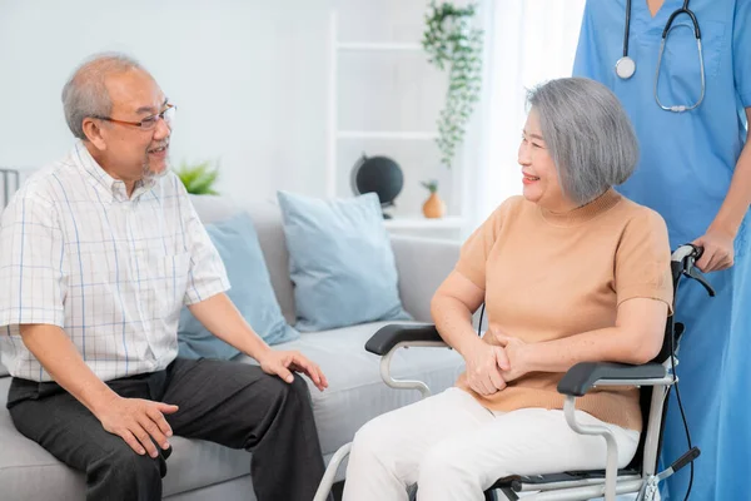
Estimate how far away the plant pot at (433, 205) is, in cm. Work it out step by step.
Opposite edges: (433, 192), (433, 218)
Real size ≈ 12.1 cm
Size in the image = 218 - 192 = 26 px
Focal length ≈ 880 px
Depth = focal length · real size / size in the image = 880 · 12.1 / 26 = 409.5 cm
